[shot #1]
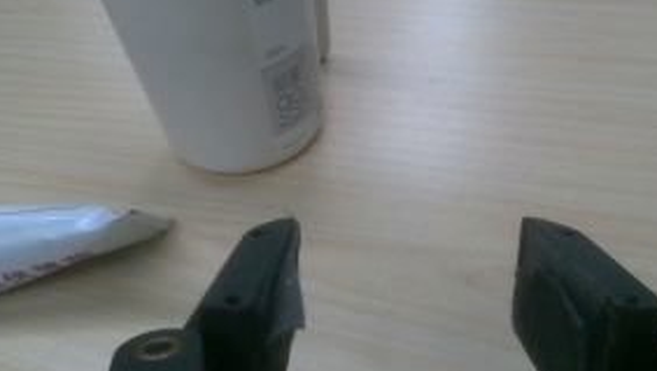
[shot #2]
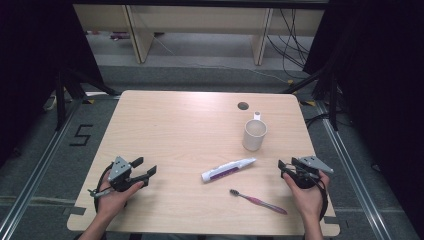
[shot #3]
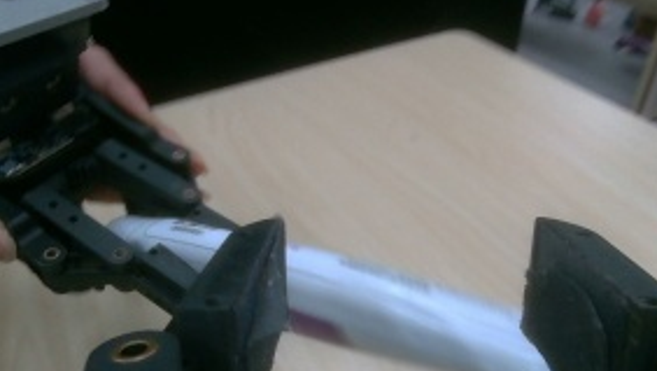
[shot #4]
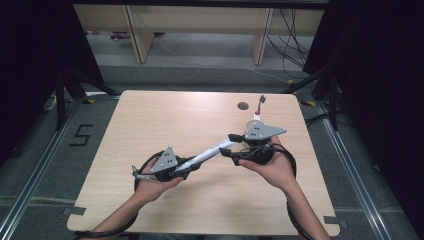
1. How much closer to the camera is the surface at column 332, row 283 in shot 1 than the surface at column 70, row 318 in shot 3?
15.2cm
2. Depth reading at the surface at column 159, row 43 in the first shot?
~17.2cm
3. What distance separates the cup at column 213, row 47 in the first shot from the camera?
~16.9cm
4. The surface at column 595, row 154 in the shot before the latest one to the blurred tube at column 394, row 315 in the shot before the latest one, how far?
~34.1cm
